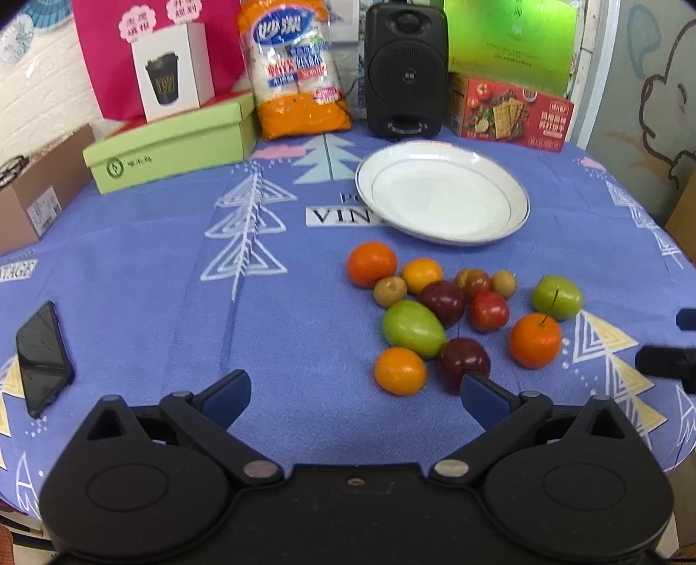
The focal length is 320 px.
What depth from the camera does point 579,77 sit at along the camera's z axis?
0.453m

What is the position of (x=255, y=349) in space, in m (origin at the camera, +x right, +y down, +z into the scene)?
(-0.073, 0.037, 0.223)

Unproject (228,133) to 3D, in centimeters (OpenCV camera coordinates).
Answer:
(-17.6, -22.6, 37.9)

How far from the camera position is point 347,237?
30.8 cm

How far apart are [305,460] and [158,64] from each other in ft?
1.699

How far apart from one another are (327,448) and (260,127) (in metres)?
0.496

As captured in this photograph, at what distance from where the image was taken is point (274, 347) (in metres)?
0.226

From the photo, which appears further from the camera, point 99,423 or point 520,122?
point 520,122

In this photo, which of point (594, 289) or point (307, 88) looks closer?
point (594, 289)

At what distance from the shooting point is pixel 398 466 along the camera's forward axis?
6.1 cm

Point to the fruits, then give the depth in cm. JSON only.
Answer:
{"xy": [457, 313], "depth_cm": 22.9}

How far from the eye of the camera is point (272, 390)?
203 mm

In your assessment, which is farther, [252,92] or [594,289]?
[252,92]

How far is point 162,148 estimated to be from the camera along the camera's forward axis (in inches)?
14.67

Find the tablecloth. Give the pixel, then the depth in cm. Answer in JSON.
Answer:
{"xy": [174, 304], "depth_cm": 24.9}

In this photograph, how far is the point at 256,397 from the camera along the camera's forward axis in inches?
7.85

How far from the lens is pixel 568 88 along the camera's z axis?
0.482 meters

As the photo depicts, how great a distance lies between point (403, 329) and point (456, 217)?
18.0cm

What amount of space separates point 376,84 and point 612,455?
0.487 metres
